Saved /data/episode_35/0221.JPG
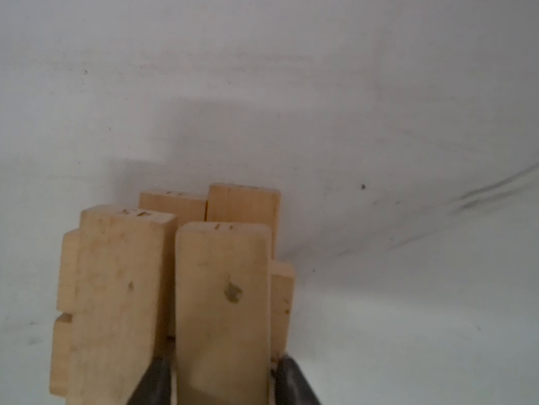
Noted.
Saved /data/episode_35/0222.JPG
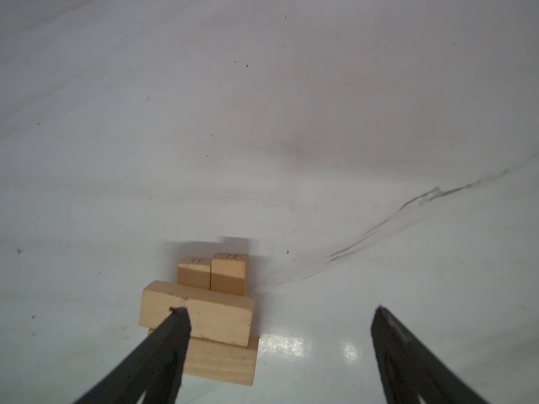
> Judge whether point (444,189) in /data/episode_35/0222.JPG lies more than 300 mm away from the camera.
No
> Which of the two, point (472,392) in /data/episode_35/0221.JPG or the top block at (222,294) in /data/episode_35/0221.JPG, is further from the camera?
Point (472,392) in /data/episode_35/0221.JPG
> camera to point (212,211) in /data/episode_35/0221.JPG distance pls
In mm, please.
115 mm
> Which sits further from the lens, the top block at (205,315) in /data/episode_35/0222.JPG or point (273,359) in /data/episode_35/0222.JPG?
Point (273,359) in /data/episode_35/0222.JPG
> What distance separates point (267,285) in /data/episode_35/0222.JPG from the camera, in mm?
179 mm
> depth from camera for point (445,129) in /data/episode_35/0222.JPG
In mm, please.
157 mm
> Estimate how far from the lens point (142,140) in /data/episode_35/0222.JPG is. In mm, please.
178 mm
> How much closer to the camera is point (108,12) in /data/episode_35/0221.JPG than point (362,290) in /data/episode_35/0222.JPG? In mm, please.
50 mm
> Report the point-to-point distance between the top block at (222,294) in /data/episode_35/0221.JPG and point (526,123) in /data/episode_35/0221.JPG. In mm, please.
115 mm
